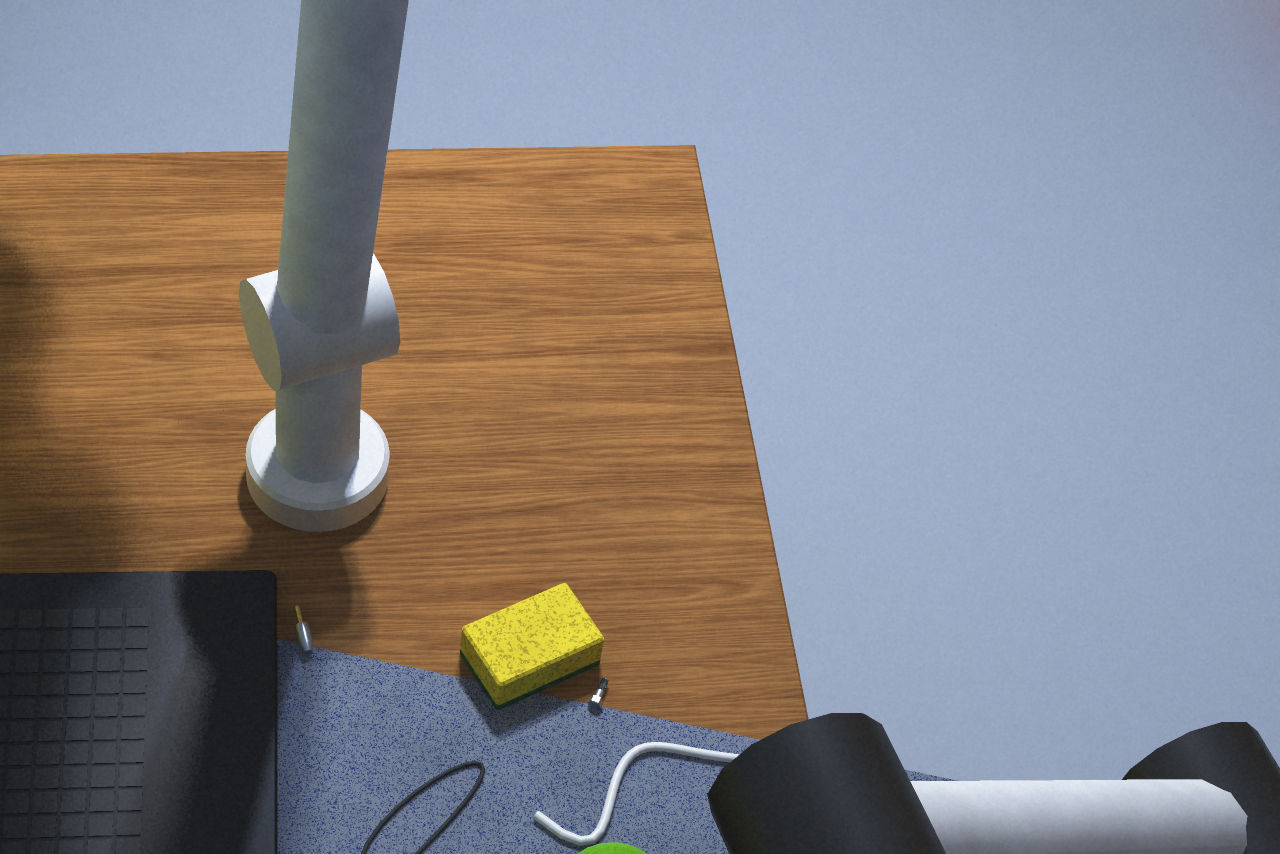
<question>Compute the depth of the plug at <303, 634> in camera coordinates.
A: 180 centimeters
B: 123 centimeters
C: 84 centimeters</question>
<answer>A</answer>
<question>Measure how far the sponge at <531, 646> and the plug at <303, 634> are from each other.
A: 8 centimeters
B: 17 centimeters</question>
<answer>B</answer>
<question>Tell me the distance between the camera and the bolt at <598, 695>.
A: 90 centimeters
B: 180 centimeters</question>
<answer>B</answer>
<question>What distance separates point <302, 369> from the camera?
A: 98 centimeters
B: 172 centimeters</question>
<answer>B</answer>
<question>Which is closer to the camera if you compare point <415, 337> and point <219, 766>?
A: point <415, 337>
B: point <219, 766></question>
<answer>B</answer>
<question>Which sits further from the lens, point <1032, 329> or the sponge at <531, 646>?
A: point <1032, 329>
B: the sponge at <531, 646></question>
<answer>A</answer>
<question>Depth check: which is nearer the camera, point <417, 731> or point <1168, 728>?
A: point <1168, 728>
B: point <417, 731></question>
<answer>B</answer>
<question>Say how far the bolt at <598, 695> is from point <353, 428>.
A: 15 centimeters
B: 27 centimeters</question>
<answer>B</answer>
